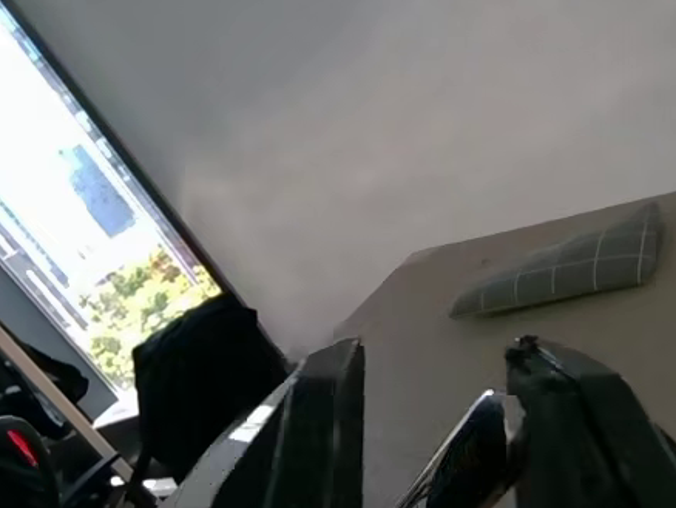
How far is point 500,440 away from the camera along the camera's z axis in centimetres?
8.1

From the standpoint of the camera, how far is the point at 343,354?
3.68 inches

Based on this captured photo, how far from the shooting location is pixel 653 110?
81.4cm

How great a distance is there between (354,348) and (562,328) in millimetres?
493

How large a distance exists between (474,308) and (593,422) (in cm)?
58.5

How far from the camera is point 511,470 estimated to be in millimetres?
80

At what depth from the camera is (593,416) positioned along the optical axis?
69mm

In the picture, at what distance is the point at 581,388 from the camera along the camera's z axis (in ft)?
0.24

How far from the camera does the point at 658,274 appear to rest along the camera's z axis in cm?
52.4

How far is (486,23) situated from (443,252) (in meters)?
0.34

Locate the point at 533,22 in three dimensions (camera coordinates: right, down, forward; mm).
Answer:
(275, -325, 855)

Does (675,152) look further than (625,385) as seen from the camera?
Yes

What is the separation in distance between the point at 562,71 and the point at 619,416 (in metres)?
0.90

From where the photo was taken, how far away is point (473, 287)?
2.165 ft

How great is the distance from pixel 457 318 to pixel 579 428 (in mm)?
635

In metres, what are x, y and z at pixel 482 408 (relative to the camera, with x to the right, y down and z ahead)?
(0.022, 0.023, 0.089)

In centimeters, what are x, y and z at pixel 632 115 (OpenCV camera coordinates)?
(41.2, -19.5, 83.6)

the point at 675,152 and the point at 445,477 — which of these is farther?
the point at 675,152

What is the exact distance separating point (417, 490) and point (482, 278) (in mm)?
576

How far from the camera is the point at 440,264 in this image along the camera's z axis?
33.66 inches
